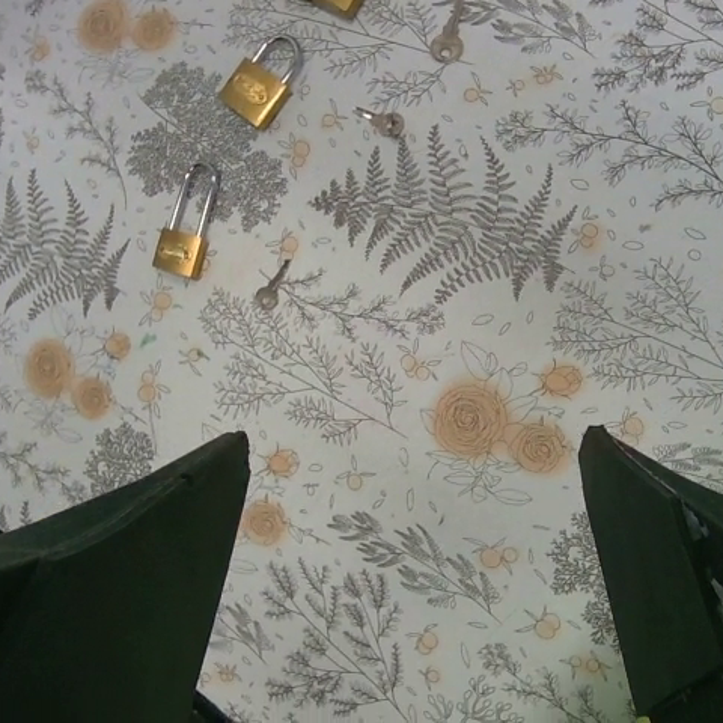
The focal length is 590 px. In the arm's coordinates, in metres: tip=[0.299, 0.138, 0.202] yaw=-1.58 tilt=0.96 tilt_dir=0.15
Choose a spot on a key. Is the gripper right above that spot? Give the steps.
Key: at (445, 45)
Going straight down, the gripper lands at: (493, 426)
Offset right in the image: about -0.026 m
Offset up in the image: about 0.224 m
Image right, in the arm's axes = (cos(yaw), sin(yaw)) = (cos(-1.58), sin(-1.58)) = (-0.009, -1.000)
Image up, in the arm's axes = (-sin(yaw), cos(yaw)) = (1.000, -0.009)
Move = offset right * image right + offset up * image up = -0.026 * (-0.009, -1.000) + 0.224 * (1.000, -0.009) = (0.224, 0.024) m
Goal = tip + move = (0.299, 0.138) + (0.224, 0.024) = (0.523, 0.162) m
Distance to move = sqrt(0.224^2 + 0.024^2) = 0.225 m
Lined up (within 0.02 m)? 0.225 >= 0.02, so no
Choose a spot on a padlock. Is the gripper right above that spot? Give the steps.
Padlock: at (255, 91)
Going straight down, the gripper lands at: (493, 426)
Offset right in the image: about -0.143 m
Offset up in the image: about 0.205 m
Image right, in the arm's axes = (cos(yaw), sin(yaw)) = (cos(-1.58), sin(-1.58)) = (-0.009, -1.000)
Image up, in the arm's axes = (-sin(yaw), cos(yaw)) = (1.000, -0.009)
Move = offset right * image right + offset up * image up = -0.143 * (-0.009, -1.000) + 0.205 * (1.000, -0.009) = (0.206, 0.141) m
Goal = tip + move = (0.299, 0.138) + (0.206, 0.141) = (0.505, 0.279) m
Distance to move = sqrt(0.206^2 + 0.141^2) = 0.250 m
Lined up (within 0.02 m)? 0.250 >= 0.02, so no
